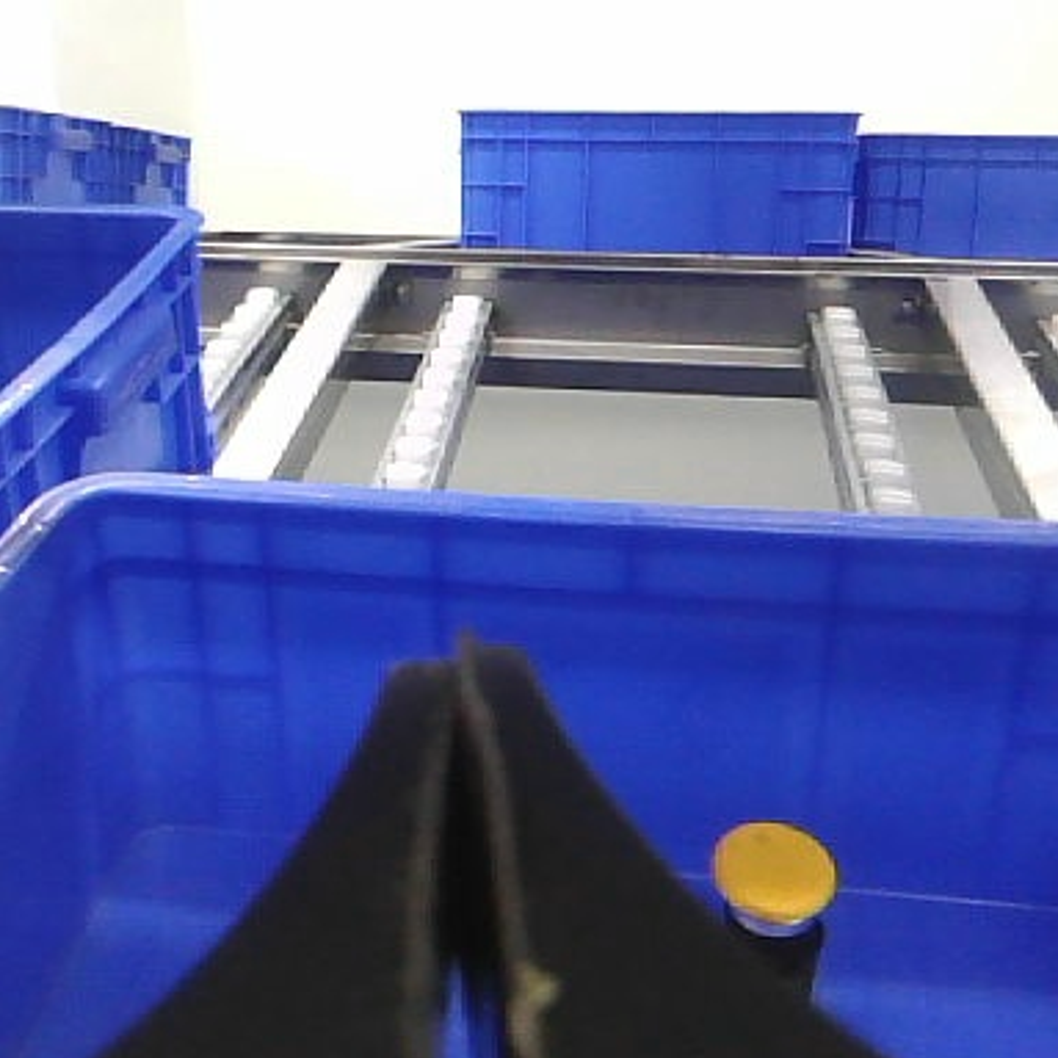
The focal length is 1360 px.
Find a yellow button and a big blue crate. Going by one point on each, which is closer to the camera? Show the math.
Yellow button: at (774, 871), depth: about 43.5 cm
Big blue crate: at (761, 183), depth: about 149.4 cm
Compare the depths: 43.5 < 149.4
Answer: yellow button
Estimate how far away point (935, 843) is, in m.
0.508
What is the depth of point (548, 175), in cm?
151.8
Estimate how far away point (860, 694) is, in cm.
48.6
